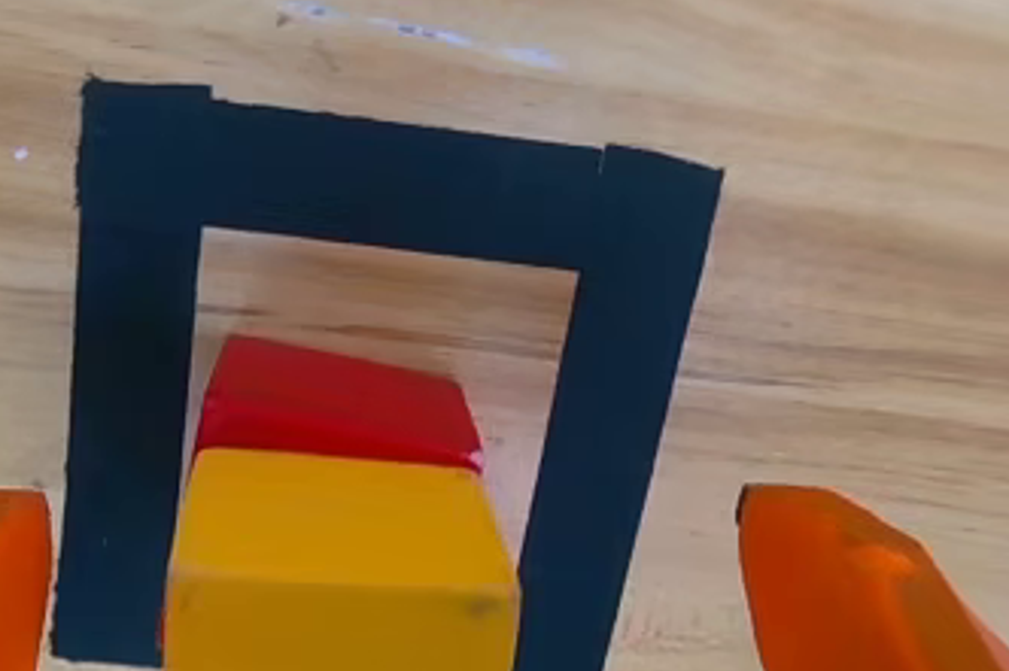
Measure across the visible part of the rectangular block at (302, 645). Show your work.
True span ≈ 3.8 cm
Edges: (165, 642), (511, 651)
Span in pixels = √((511 − 165)² + (651 − 642)²) = 346 px
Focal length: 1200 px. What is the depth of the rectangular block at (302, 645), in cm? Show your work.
Distance from the camera = focal length × true span / span in pixels = 1200 × 3.8 / 346 = 13.2 cm
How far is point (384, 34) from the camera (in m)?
0.184
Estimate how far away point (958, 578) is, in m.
0.217
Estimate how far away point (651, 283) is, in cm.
19.8
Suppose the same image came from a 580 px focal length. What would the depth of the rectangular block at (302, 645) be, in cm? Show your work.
Distance from the camera = focal length × true span / span in pixels = 580 × 3.8 / 346 = 6.4 cm
